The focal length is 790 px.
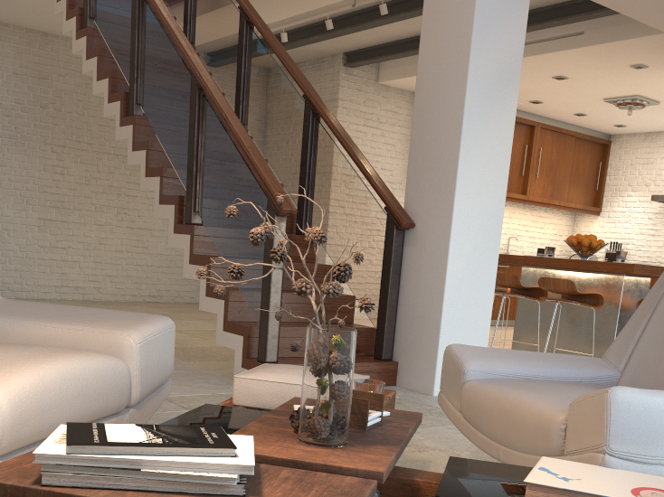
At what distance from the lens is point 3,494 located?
1357mm

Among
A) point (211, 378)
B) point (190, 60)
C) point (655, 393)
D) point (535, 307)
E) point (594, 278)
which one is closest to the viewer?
point (655, 393)

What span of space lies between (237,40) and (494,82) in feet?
8.72

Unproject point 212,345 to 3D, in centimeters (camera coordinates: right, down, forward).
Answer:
(-97, 77, 633)

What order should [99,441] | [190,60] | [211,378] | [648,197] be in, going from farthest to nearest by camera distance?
[648,197] > [190,60] > [211,378] > [99,441]

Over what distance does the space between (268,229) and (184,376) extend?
9.92ft

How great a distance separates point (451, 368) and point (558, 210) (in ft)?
31.8

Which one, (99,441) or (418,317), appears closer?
(99,441)

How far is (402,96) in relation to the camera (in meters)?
10.2

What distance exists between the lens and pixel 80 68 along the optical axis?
369 inches

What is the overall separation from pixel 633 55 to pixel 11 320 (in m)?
6.51

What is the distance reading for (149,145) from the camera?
5895mm

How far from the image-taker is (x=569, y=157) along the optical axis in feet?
37.8

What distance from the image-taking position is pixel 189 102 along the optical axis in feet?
18.1

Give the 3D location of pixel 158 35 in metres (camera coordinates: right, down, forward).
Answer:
(-1.21, -1.45, 5.93)

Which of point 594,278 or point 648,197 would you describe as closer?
point 594,278

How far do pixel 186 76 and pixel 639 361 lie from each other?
3695 mm

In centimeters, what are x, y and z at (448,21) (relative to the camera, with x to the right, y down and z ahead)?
(68, -130, 498)

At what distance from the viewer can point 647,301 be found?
120 inches

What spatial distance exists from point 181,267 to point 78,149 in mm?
1836

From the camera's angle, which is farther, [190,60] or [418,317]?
[190,60]

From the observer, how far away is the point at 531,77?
894 cm

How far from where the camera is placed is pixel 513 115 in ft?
16.6
